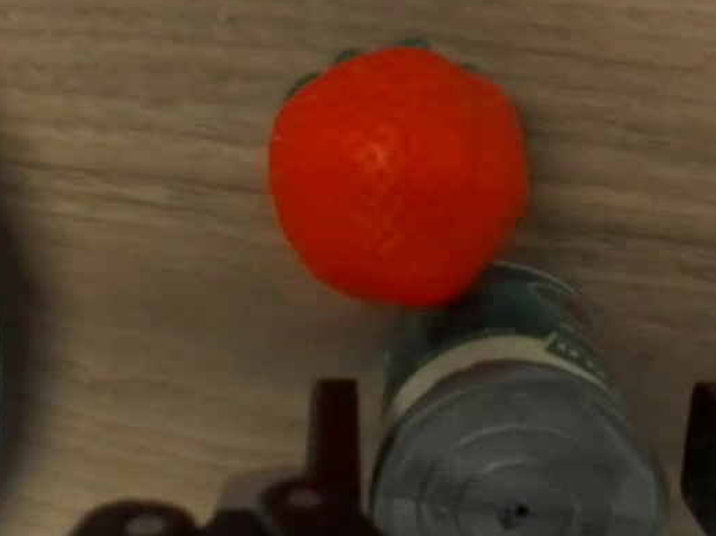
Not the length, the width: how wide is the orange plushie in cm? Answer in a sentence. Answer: The width across the orange plushie works out to 4.4 cm.
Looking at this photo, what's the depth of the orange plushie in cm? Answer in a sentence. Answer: The distance between the camera and the orange plushie comes out to 16.0 cm.
